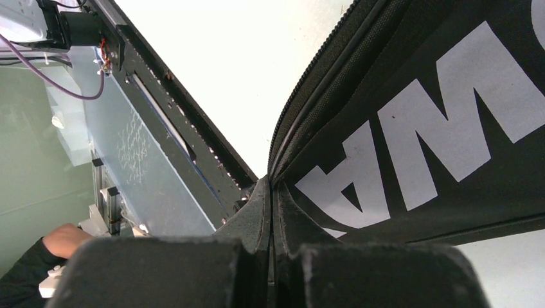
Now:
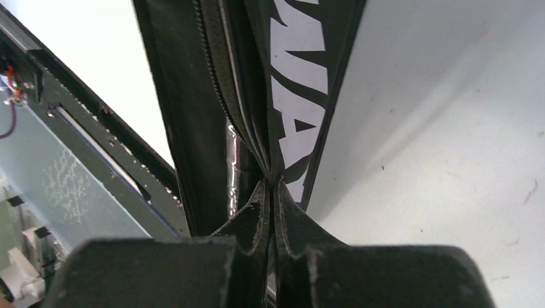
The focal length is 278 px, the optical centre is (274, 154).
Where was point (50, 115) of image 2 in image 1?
[126, 81]
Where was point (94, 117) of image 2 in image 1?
[158, 81]
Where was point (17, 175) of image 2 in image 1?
[101, 140]
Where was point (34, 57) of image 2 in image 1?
[120, 30]
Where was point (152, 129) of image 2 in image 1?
[206, 91]
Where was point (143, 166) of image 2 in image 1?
[192, 126]
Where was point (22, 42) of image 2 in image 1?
[113, 18]
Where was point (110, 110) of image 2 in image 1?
[172, 76]
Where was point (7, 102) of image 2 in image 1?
[99, 72]
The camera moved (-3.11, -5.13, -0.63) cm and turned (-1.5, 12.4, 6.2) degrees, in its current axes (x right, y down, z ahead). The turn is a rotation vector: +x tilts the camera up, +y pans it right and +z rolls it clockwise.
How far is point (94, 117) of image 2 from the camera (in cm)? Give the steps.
In image 1: (158, 81)
Lens distortion: small
With the camera's turn undone = (158, 81) rotated by (1.5, -12.4, -6.2) degrees = (69, 81)
Disparity in y = 81 - 117 = -36 px
Pixels from centre = 81 - 154 = -73 px
Depth = (focal length * move down - pixels from centre * move ahead) / disparity = (278 * (-5.13) - (-73) * (-0.63)) / (-36) = (-1426.14 - 45.99) / (-36) = -1472.13 / (-36) = 40.9 cm
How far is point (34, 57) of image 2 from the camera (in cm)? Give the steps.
In image 1: (120, 30)
Lens distortion: small
With the camera's turn undone = (120, 30) rotated by (1.5, -12.4, -6.2) degrees = (10, 23)
Disparity in y = 23 - 57 = -34 px
Pixels from centre = 23 - 154 = -131 px
Depth = (focal length * move down - pixels from centre * move ahead) / disparity = (278 * (-5.13) - (-131) * (-0.63)) / (-34) = (-1426.14 - 82.53) / (-34) = -1508.67 / (-34) = 44.4 cm
